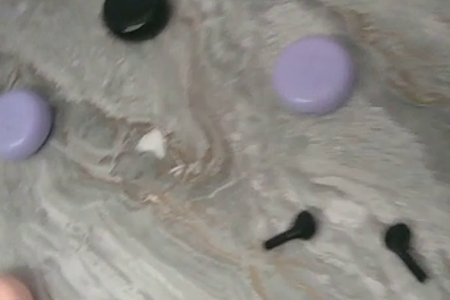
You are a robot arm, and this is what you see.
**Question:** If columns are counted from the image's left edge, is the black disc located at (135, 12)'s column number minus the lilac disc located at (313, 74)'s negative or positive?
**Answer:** negative

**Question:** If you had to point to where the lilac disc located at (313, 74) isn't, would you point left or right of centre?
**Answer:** left

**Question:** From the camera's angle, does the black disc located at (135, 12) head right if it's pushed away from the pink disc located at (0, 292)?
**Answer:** yes

